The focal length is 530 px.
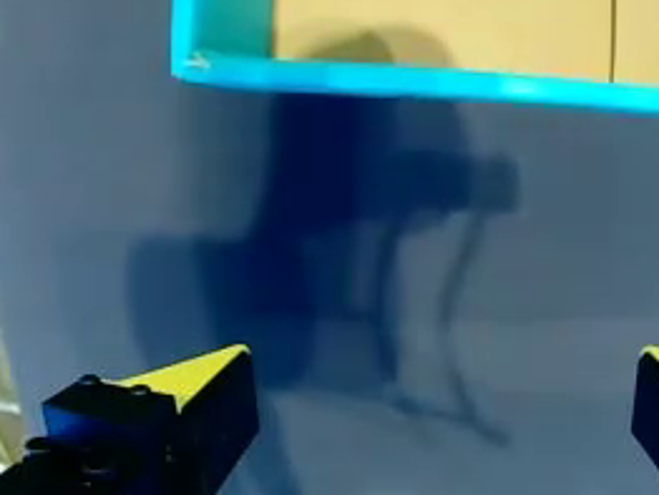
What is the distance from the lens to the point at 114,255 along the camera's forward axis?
1.147 feet

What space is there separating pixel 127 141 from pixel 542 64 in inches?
10.54

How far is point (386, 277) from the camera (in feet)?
1.103

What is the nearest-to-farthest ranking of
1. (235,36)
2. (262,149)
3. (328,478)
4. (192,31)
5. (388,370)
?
(192,31) < (235,36) < (262,149) < (388,370) < (328,478)

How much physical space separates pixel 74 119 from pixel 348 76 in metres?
0.242

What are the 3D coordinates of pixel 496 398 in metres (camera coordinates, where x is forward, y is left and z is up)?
(0.357, -0.113, -0.111)

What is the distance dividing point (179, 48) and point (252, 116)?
14.5 cm

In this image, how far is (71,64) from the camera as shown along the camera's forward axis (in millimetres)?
315

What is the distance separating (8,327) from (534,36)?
447 mm

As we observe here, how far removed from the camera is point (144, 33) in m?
0.305

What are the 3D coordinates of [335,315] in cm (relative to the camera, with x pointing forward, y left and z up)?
(34.6, -0.3, -4.4)

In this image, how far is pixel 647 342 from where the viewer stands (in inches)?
13.27

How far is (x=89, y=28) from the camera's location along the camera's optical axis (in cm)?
30.7

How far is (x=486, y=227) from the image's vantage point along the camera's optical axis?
1.056 feet

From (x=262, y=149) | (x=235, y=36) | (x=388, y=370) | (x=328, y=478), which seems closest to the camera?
(x=235, y=36)

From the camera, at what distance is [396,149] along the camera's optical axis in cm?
31.3

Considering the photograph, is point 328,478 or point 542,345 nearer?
point 542,345

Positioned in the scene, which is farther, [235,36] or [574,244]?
[574,244]

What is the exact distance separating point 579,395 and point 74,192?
38.5cm

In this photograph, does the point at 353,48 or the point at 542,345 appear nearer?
the point at 353,48

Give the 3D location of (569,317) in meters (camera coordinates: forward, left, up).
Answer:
(0.335, -0.160, -0.052)

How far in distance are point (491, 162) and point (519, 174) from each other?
0.020 m

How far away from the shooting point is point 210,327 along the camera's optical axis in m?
0.357
